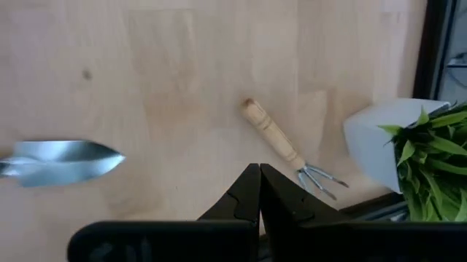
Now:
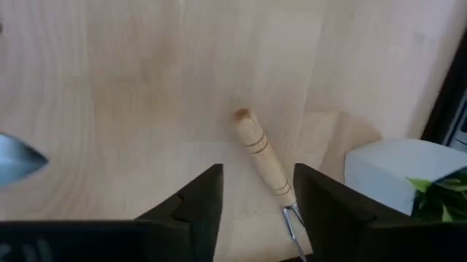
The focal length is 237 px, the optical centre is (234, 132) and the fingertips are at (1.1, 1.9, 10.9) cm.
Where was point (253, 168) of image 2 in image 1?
[264, 141]
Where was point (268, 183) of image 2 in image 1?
[278, 152]
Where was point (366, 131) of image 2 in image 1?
[356, 100]
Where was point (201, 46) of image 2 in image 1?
[210, 59]
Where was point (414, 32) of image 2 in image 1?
[381, 12]
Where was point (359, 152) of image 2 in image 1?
[353, 119]
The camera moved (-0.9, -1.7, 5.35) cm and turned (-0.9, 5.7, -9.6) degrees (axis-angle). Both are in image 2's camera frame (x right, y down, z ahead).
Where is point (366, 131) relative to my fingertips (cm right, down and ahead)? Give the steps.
Same point in image 1: (356, 100)
Lens distortion: small
Without the rotation = (356, 100) rotated by (0.9, -5.7, 9.6) degrees = (331, 116)
Disparity in x = 331 - 366 = -35 px
Pixels from centre = 331 - 234 = 97 px
Depth = (focal length * move right - pixels from centre * move ahead) / disparity = (237 * (-0.9) - 97 * 5.35) / (-35) = (-213.3 - 518.95) / (-35) = -732.25 / (-35) = 20.9 cm
Right of the camera ~ 11.8 cm
Down from the camera ~ -0.1 cm
From the fingertips = (right, down, depth) - fingertips = (11.8, -0.1, 20.9) - (1.1, 1.9, 10.9) = (10.7, -2.0, 10.0) cm
Between the fingers? no
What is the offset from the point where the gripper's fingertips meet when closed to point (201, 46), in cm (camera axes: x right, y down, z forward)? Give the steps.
Same point in image 1: (210, 59)
Lens distortion: small
Without the rotation = (210, 59) rotated by (0.9, -5.7, 9.6) degrees = (199, 49)
Disparity in y = 49 - 46 = 3 px, too small to triangulate
Estimated depth ~ 13.8 cm
Right of the camera = (x - centre x) * depth / focal length = (201 - 234) * 13.8 / 237 = -1.9 cm
Down from the camera = (y - centre y) * depth / focal length = (46 - 132) * 13.8 / 237 = -5.0 cm
From the fingertips = (right, down, depth) - fingertips = (-1.9, -5.0, 13.8) - (1.1, 1.9, 10.9) = (-3.0, -6.9, 2.9) cm
Between the fingers? no
